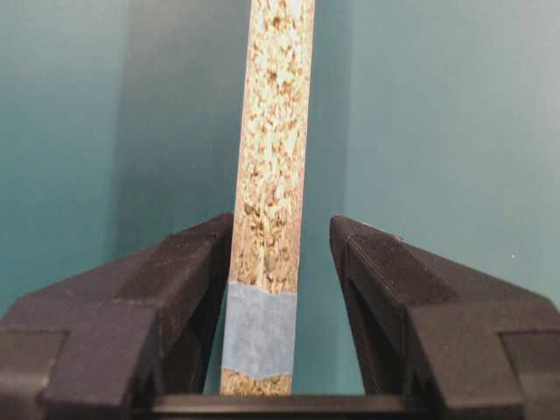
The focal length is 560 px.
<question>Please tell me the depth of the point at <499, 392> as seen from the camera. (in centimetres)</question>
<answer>6.8</answer>
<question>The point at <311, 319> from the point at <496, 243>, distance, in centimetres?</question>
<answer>6.5</answer>
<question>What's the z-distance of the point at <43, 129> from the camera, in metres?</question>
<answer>0.174</answer>
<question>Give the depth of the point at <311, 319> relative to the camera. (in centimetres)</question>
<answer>17.1</answer>
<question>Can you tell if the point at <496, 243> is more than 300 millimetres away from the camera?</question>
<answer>no</answer>
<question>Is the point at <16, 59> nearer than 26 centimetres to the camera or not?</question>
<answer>yes</answer>
